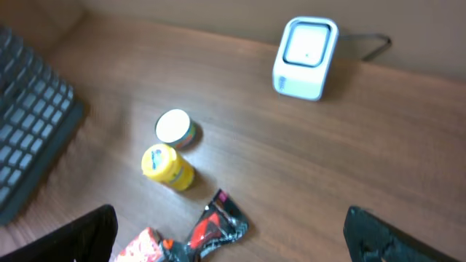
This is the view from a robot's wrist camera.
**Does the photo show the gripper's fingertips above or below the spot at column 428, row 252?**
Above

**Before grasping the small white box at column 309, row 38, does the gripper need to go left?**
Nope

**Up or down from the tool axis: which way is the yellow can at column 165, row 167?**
Down

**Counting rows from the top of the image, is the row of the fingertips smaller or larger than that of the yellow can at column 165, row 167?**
Larger

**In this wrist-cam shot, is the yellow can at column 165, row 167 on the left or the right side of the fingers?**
Left

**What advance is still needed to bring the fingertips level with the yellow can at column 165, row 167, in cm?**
22.2cm

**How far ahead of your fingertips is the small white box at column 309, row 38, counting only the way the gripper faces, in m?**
0.372m

